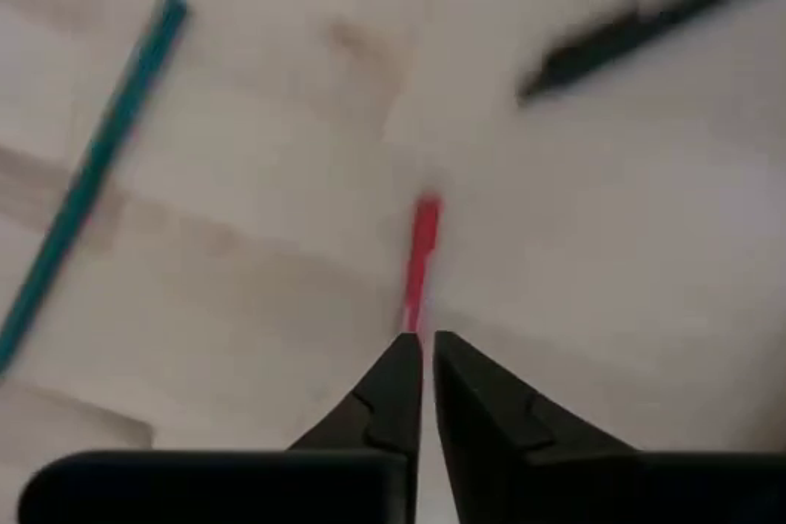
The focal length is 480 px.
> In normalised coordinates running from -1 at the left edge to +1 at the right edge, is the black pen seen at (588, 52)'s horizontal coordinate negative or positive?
Positive
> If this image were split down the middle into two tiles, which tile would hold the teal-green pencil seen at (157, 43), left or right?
Left
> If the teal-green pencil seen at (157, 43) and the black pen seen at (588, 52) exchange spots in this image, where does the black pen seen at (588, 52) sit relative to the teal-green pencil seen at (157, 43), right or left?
Left
